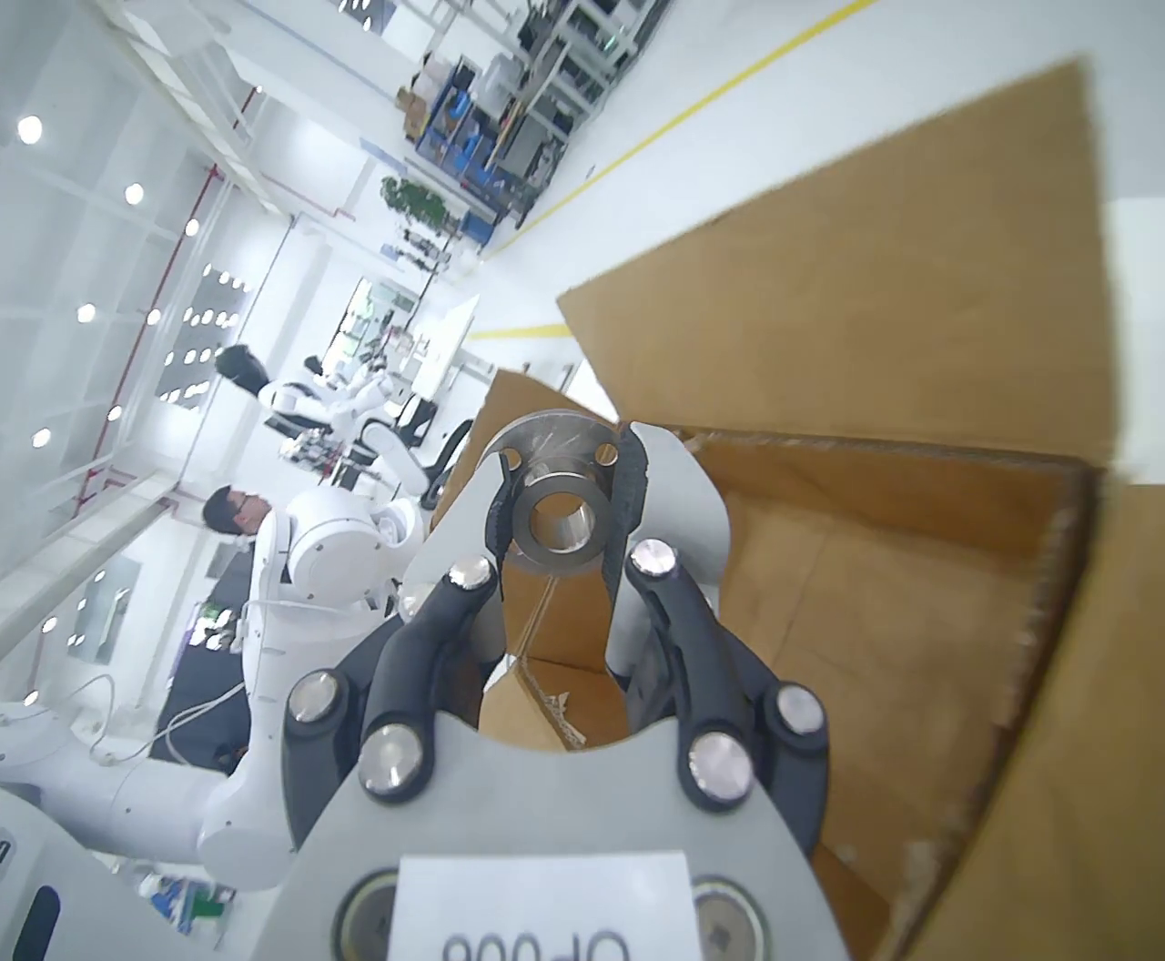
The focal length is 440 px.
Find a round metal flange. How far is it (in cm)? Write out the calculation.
Location: (560, 455)
Opposite edges: (538, 573), (554, 411)
Apparent size = √((554 − 538)² + (573 − 411)²) = 163 px
True size ≈ 4.8 cm
Depth = focal length × true size / apparent size = 440 × 4.8 / 163 = 13.0 cm
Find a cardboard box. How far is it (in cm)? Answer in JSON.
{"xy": [879, 351], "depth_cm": 16.3}
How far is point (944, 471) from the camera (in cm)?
17.9
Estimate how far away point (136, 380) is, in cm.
577.1
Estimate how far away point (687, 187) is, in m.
2.033
